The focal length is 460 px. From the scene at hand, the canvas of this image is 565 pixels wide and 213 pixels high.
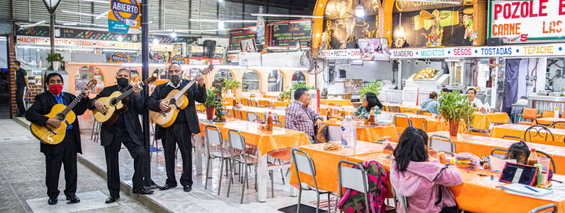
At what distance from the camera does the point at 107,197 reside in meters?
5.73

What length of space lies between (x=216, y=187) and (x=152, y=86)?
7.65 metres

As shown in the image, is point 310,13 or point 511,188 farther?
point 310,13

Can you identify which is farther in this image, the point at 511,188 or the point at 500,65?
the point at 500,65

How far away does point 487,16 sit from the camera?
12.1 m

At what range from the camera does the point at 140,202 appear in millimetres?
5570

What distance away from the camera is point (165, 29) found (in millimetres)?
22469

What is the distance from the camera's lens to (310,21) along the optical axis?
17422 mm

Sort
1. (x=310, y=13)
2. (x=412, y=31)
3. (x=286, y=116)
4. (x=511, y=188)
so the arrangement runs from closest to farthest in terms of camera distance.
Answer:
(x=511, y=188) < (x=286, y=116) < (x=412, y=31) < (x=310, y=13)

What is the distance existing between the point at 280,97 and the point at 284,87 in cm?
480

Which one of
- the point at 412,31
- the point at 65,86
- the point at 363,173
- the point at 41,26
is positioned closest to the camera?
the point at 363,173

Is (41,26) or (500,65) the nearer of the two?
(500,65)

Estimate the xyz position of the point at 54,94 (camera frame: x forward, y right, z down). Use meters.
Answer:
(5.21, -2.56, -0.14)

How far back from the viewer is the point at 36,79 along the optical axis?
50.9 feet

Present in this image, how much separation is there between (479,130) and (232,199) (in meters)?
3.44

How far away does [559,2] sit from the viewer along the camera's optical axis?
1080 cm

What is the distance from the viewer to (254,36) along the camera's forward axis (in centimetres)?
2094

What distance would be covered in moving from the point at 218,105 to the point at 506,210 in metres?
4.32

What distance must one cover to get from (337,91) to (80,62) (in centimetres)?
909

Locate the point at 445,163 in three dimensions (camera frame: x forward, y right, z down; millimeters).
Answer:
(3598, 1266, 444)

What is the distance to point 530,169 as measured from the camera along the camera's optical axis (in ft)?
9.83

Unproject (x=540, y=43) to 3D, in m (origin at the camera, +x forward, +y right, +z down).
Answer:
(11.04, 6.15, -1.50)

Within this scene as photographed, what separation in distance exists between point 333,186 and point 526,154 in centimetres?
155
